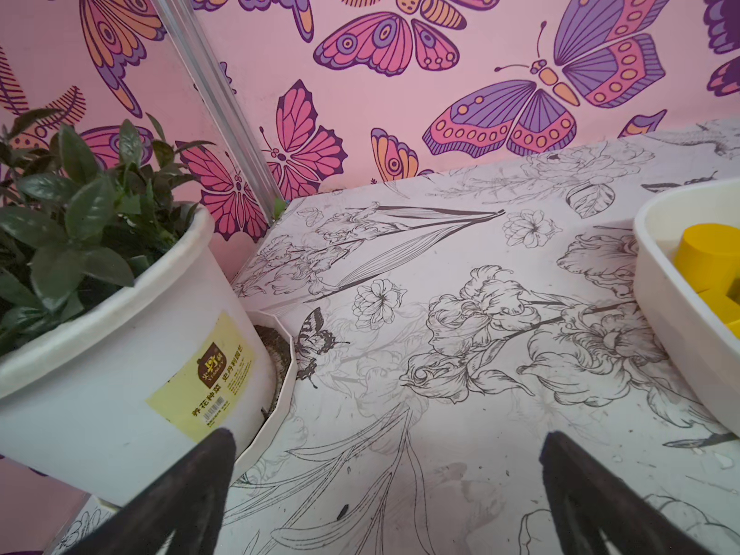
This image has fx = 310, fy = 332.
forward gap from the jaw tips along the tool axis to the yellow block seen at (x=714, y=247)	103 mm
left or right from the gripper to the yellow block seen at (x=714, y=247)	right
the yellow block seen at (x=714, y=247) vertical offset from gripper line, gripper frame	up: 19 mm
